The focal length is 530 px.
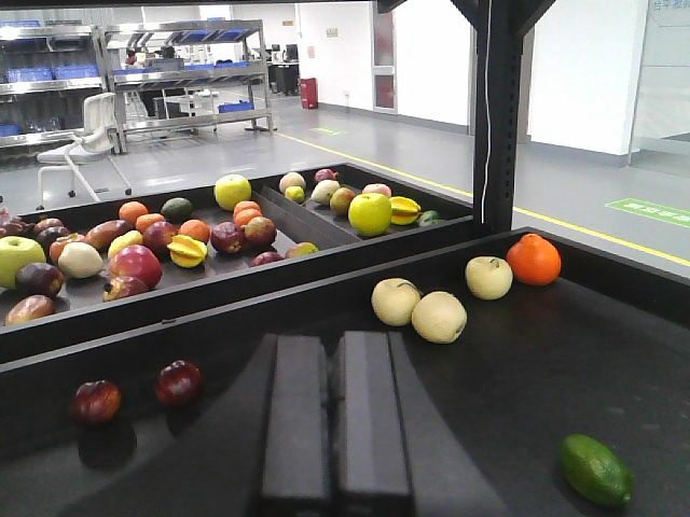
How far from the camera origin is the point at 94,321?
859 mm

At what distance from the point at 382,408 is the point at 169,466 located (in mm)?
35

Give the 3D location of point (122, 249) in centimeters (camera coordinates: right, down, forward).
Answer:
(-42.3, 3.0, 107.9)

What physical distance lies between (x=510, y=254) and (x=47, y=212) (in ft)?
3.800

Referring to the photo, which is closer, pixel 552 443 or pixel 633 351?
pixel 552 443

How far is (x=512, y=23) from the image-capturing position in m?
0.948

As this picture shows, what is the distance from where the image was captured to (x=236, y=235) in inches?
48.46

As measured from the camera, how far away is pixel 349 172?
1.739m

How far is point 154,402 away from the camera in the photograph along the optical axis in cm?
74.2

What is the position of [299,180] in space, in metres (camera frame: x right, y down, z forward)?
(-0.101, -0.167, 1.639)

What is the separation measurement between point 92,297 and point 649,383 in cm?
97.1

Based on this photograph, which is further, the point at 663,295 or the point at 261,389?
the point at 663,295

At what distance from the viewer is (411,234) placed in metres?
1.112

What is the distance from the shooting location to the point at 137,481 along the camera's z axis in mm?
71

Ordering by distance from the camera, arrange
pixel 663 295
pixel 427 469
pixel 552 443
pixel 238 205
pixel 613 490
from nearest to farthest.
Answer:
pixel 427 469, pixel 613 490, pixel 552 443, pixel 663 295, pixel 238 205

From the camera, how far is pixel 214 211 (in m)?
1.565

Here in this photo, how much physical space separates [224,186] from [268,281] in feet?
2.034

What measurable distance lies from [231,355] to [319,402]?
782 mm

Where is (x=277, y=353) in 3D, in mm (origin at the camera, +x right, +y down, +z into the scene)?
(-11, 24, 107)

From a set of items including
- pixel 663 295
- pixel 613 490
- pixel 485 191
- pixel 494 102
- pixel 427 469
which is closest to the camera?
pixel 427 469

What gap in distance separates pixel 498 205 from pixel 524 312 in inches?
10.17

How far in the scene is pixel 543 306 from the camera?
3.069ft

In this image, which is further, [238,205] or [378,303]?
[238,205]
